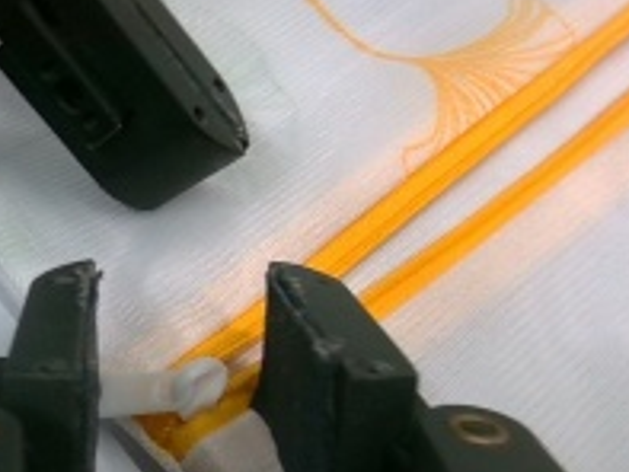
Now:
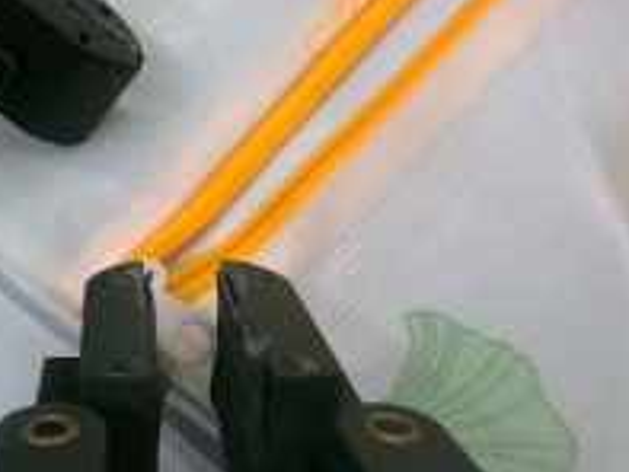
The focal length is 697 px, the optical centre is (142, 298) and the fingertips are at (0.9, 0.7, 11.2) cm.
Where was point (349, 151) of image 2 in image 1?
[429, 283]
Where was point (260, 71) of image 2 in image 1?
[351, 177]
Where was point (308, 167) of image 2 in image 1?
[383, 287]
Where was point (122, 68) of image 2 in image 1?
[228, 151]
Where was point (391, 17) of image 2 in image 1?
[486, 151]
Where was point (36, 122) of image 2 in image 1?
[118, 183]
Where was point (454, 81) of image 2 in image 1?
[541, 233]
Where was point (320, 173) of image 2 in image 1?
[395, 298]
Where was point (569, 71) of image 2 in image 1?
out of view
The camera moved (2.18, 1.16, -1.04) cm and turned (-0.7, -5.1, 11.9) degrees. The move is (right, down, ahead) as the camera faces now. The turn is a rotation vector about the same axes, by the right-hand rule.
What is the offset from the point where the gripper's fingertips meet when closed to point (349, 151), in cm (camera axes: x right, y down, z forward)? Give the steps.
Match in image 1: (429, 283)
Lens distortion: small
With the camera's turn undone = (429, 283) rotated by (0.7, 5.1, -11.9) degrees = (494, 206)
Disparity in x = 494 - 349 = 145 px
Pixels from centre = 494 - 142 = 352 px
Depth = (focal length * move right - pixels from centre * move ahead) / disparity = (697 * 2.18 - 352 * (-1.04)) / 145 = (1519.46 - (-366.08)) / 145 = 1885.54 / 145 = 13.0 cm
Right of the camera = (x - centre x) * depth / focal length = (349 - 142) * 13.0 / 697 = 3.9 cm
Down from the camera = (y - centre y) * depth / focal length = (151 - 298) * 13.0 / 697 = -2.7 cm
Offset = (right, down, depth) - fingertips = (3.9, -2.7, 13.0) - (0.9, 0.7, 11.2) = (3.0, -3.4, 1.8) cm
If I closed now, would that point be between the fingertips? no
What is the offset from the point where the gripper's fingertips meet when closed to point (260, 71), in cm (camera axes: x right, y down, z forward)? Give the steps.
Match in image 1: (351, 177)
Lens distortion: small
With the camera's turn undone = (351, 177) rotated by (0.7, 5.1, -11.9) degrees = (389, 116)
Disparity in x = 389 - 260 = 129 px
Pixels from centre = 389 - 142 = 247 px
Depth = (focal length * move right - pixels from centre * move ahead) / disparity = (697 * 2.18 - 247 * (-1.04)) / 129 = (1519.46 - (-256.88)) / 129 = 1776.34 / 129 = 13.8 cm
Right of the camera = (x - centre x) * depth / focal length = (260 - 142) * 13.8 / 697 = 2.3 cm
Down from the camera = (y - centre y) * depth / focal length = (71 - 298) * 13.8 / 697 = -4.5 cm
Offset = (right, down, depth) - fingertips = (2.3, -4.5, 13.8) - (0.9, 0.7, 11.2) = (1.4, -5.2, 2.6) cm
If I closed now, would that point be between the fingertips? no
